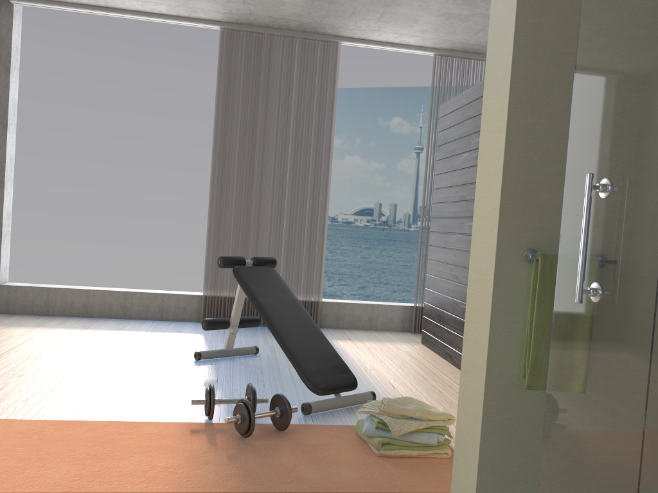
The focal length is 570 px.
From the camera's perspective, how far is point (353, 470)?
2344mm

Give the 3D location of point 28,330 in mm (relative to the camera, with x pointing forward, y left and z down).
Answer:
(4516, 2381, 665)

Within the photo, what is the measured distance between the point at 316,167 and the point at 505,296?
3.76 metres

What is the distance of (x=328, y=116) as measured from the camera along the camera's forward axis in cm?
540

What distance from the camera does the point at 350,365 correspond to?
413 cm

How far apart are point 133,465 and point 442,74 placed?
4.54m

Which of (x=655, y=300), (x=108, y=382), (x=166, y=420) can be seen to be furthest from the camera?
(x=108, y=382)

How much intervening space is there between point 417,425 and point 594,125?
5.23 ft

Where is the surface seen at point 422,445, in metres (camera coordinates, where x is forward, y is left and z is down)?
(2.52, -0.41, 0.88)

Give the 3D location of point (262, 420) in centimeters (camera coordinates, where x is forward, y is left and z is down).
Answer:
(287, 33, 88)

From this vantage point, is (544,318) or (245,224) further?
(245,224)

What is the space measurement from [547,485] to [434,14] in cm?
402

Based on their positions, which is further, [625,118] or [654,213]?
[625,118]

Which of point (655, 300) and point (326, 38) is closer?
point (655, 300)

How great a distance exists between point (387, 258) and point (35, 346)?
105 ft

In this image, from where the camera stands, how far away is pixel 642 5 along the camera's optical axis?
1224 millimetres

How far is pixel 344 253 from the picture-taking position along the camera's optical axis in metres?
36.4

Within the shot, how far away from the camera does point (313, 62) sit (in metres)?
5.36

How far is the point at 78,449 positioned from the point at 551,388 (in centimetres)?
190

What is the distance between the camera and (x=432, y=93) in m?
5.53

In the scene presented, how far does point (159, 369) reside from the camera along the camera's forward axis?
3661 millimetres

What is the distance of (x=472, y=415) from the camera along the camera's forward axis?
1.88 metres

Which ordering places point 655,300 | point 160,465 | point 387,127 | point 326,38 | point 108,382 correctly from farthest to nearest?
point 387,127
point 326,38
point 108,382
point 160,465
point 655,300
